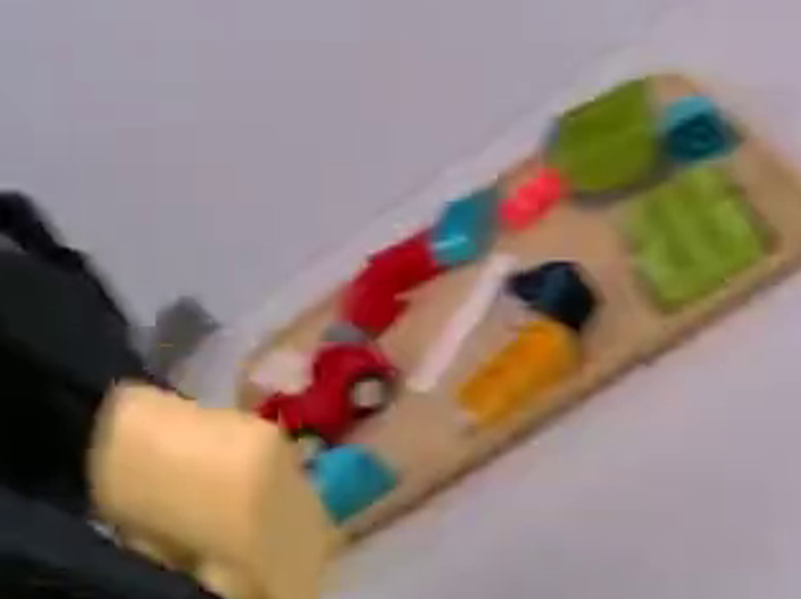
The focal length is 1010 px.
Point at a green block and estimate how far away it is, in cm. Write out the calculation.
Position in the image: (603, 146)
Edges: (559, 169), (655, 121)
Size in pixels = √((655 − 559)² + (169 − 121)²) = 107 px
Real size ≈ 6.2 cm
Distance = focal length × real size / size in pixels = 1010 × 6.2 / 107 = 58.5 cm
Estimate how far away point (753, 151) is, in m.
0.559
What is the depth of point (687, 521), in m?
0.398
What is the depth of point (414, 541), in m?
0.493
